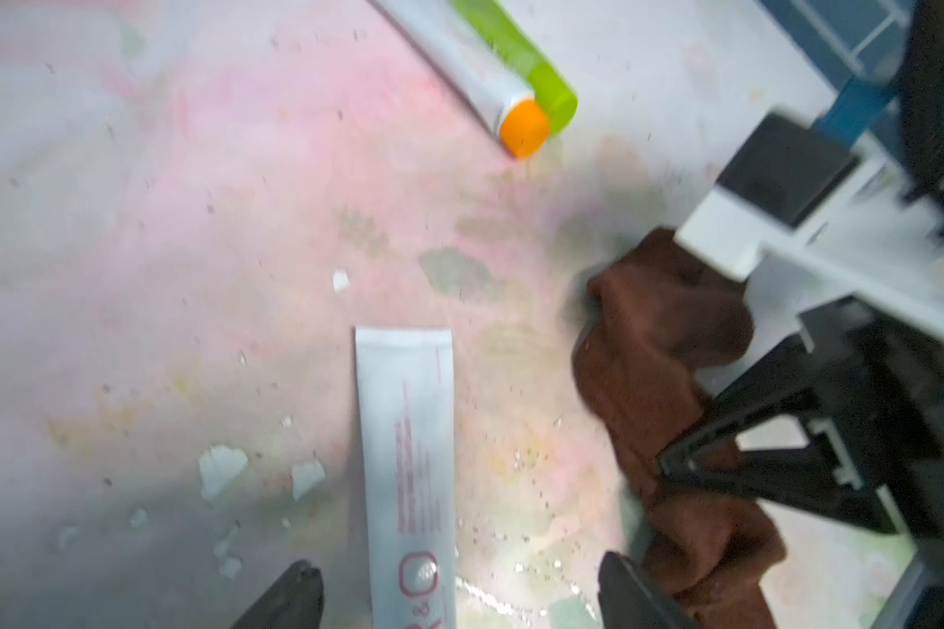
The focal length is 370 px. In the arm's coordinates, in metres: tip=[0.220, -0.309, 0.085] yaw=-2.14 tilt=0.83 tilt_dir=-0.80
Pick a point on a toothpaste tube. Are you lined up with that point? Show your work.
Toothpaste tube: pixel (406, 485)
Where the gripper would land if it went straight down: (421, 524)
Error right in the image ≈ -0.007 m
Error up in the image ≈ 0.015 m
Image right, in the arm's axes = (cos(yaw), sin(yaw)) = (cos(-2.14), sin(-2.14)) = (-0.539, -0.842)
Image up, in the arm's axes = (-sin(yaw), cos(yaw)) = (0.842, -0.539)
Move = error right × image right + error up × image up = -0.007 × (-0.539, -0.842) + 0.015 × (0.842, -0.539) = (0.016, -0.002) m
New position = tip + move = (0.220, -0.309) + (0.016, -0.002) = (0.236, -0.311) m
Length of the move = √(0.016² + (-0.002)²) = 0.016 m
Lined up (within 0.02 m)? 0.016 < 0.02, so yes
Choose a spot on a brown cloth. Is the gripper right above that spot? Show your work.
Brown cloth: pixel (657, 342)
Where the gripper would land if it went straight down: (421, 524)
Error right in the image ≈ 0.120 m
Error up in the image ≈ 0.082 m
Image right, in the arm's axes = (cos(yaw), sin(yaw)) = (cos(-2.14), sin(-2.14)) = (-0.539, -0.842)
Image up, in the arm's axes = (-sin(yaw), cos(yaw)) = (0.842, -0.539)
Move = error right × image right + error up × image up = 0.120 × (-0.539, -0.842) + 0.082 × (0.842, -0.539) = (0.004, -0.145) m
New position = tip + move = (0.220, -0.309) + (0.004, -0.145) = (0.224, -0.454) m
Length of the move = √(0.004² + (-0.145)²) = 0.145 m
Lined up (within 0.02 m)? 0.145 ≥ 0.02, so no
